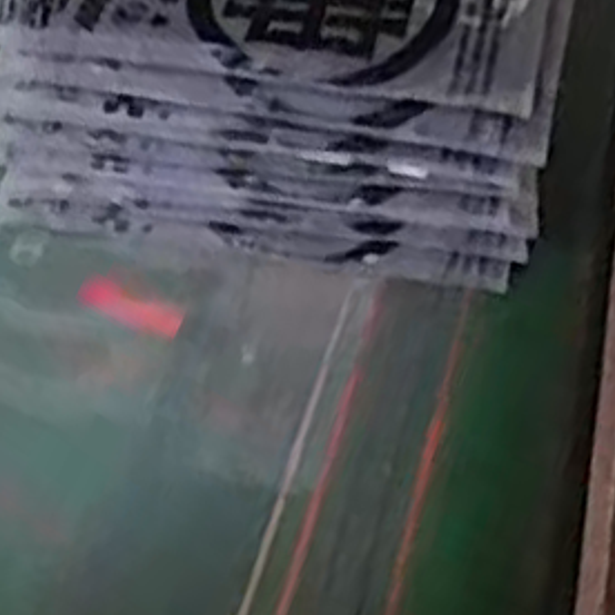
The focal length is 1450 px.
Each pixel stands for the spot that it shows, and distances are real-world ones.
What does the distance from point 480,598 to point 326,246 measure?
0.212 meters

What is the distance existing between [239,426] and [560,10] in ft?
0.951

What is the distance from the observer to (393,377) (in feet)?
2.548

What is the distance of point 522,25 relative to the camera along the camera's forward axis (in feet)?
2.518

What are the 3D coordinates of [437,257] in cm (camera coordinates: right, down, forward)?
(7.2, -2.8, 80.9)

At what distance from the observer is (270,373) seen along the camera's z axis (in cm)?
77.1

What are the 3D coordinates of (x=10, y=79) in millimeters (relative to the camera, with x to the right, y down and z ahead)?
(-165, -126, 792)

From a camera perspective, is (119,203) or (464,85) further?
(119,203)

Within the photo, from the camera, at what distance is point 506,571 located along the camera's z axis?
2.431ft

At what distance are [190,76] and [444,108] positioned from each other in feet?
0.454

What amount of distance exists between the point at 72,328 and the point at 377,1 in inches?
9.65

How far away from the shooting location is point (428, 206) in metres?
0.790

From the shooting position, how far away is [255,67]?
0.761 meters

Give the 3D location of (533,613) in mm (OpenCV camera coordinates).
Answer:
(110, 149, 734)

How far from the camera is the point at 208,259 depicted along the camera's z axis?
82.2 cm

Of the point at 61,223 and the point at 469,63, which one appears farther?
the point at 61,223

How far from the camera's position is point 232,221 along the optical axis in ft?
2.719

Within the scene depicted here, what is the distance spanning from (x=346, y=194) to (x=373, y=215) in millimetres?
19

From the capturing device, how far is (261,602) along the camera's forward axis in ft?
2.177

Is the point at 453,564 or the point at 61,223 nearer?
the point at 453,564

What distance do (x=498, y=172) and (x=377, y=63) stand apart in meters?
0.085
